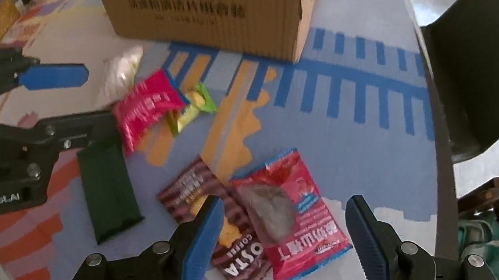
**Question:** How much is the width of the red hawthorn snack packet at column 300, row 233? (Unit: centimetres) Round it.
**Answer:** About 5 cm.

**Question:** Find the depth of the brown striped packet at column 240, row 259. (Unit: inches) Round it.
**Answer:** About 5 in.

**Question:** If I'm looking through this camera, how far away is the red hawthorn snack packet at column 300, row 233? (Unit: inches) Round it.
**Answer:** About 5 in.

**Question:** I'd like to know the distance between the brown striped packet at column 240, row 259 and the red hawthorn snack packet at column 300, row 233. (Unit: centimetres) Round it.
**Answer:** About 4 cm.

